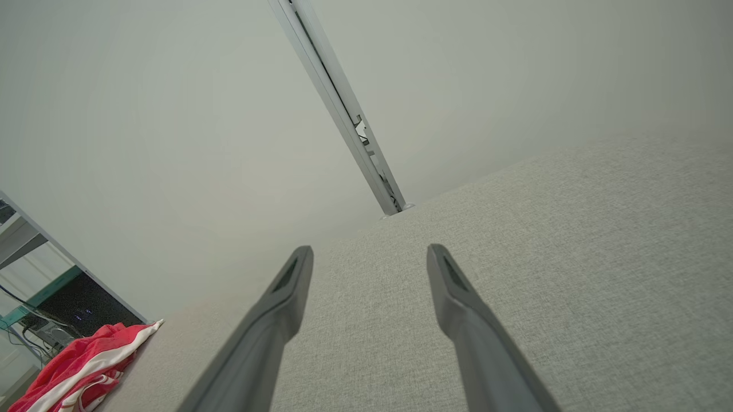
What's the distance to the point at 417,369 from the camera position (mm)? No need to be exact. 210
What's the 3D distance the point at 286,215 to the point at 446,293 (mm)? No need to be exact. 725
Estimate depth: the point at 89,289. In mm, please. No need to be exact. 1141
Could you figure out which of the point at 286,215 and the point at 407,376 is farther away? point at 286,215
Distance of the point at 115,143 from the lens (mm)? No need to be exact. 680
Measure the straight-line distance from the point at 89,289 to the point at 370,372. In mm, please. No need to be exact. 1505
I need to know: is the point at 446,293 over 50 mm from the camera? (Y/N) Y
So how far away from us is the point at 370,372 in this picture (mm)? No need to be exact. 226
